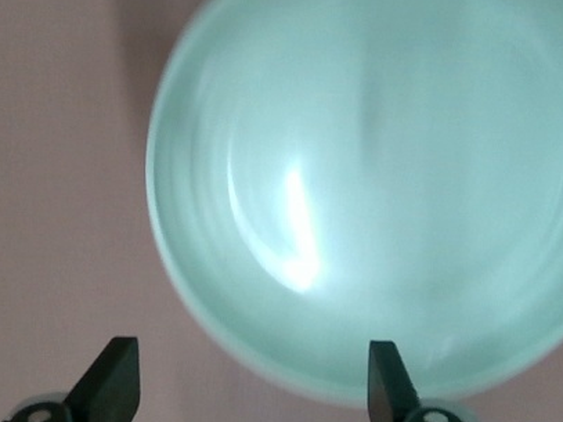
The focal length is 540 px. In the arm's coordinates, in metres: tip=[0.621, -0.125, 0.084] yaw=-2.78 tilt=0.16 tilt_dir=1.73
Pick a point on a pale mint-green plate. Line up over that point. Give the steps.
Pale mint-green plate: pixel (400, 152)
Going straight down, the gripper lands at: (270, 267)
Error right in the image ≈ 0.058 m
Error up in the image ≈ 0.053 m
Image right, in the arm's axes = (cos(yaw), sin(yaw)) = (cos(-2.78), sin(-2.78)) = (-0.935, -0.354)
Image up, in the arm's axes = (-sin(yaw), cos(yaw)) = (0.354, -0.935)
Move = error right × image right + error up × image up = 0.058 × (-0.935, -0.354) + 0.053 × (0.354, -0.935) = (-0.035, -0.070) m
Target = tip + move = (0.621, -0.125) + (-0.035, -0.070) = (0.586, -0.195) m
Length of the move = √((-0.035)² + (-0.070)²) = 0.078 m
Lined up before the move (within 0.02 m)? 0.078 ≥ 0.02, so no
